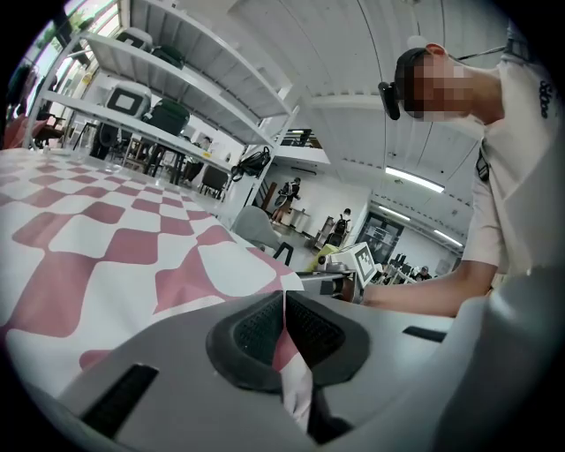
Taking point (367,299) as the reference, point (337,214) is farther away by 423 cm.
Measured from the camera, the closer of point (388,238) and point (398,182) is point (398,182).
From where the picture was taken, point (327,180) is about 472 cm away.
